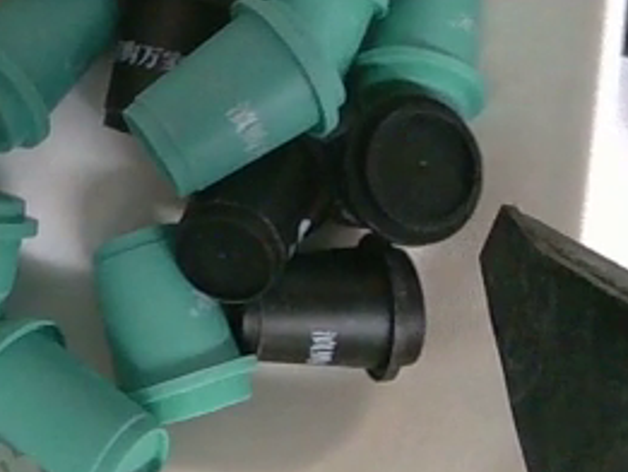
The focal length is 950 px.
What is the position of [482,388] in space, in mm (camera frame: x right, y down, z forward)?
(38, 35, 236)

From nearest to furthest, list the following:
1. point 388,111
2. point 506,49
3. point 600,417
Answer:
point 600,417, point 388,111, point 506,49

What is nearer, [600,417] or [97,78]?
[600,417]

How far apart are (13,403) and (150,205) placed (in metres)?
0.068

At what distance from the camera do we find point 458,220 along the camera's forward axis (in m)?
0.232

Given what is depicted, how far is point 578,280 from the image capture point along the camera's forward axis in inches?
4.71

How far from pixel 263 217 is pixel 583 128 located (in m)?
0.076

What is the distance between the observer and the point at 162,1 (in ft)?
0.718

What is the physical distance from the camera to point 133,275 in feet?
0.711

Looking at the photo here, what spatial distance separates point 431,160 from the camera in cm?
23.0

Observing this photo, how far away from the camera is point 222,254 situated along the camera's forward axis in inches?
8.36

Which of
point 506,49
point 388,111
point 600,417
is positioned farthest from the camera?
point 506,49

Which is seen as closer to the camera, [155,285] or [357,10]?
[155,285]

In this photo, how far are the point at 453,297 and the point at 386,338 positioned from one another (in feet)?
0.094

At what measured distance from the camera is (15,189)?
0.762ft

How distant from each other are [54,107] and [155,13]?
33 millimetres

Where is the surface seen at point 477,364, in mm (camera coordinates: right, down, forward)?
(38, 30, 240)

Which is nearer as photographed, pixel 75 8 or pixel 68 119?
pixel 75 8

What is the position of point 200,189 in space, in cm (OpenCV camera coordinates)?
(-2.5, -1.0, 21.1)

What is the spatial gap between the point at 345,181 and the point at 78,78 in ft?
0.225

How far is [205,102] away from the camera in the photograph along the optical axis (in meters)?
0.199

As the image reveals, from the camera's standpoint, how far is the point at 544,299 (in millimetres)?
129
